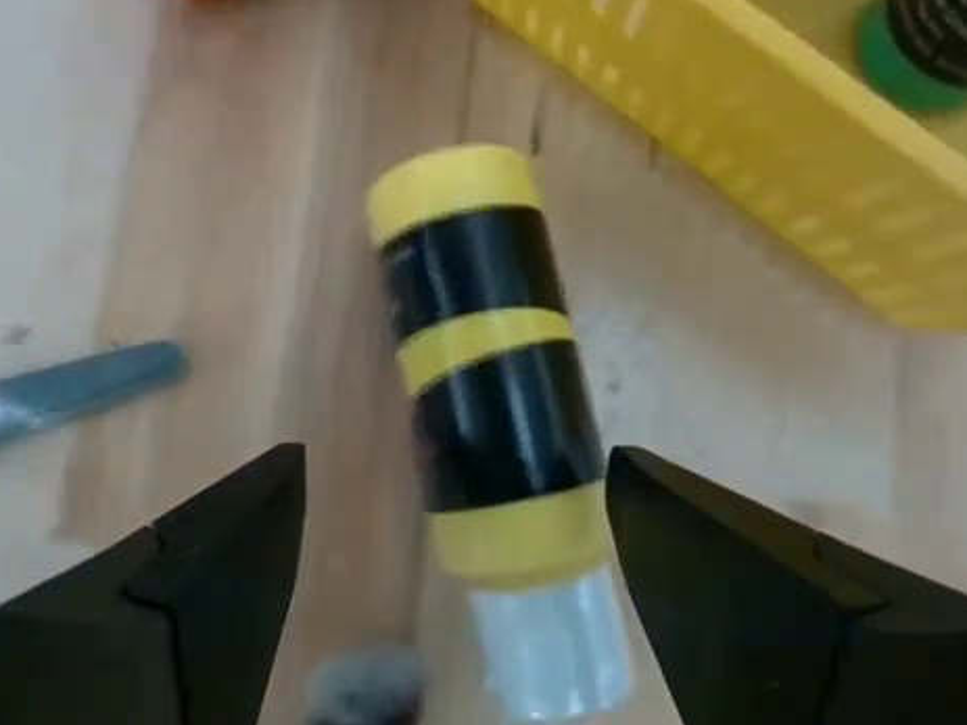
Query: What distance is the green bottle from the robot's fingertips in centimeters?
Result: The fingertips are 12.9 cm from the green bottle.
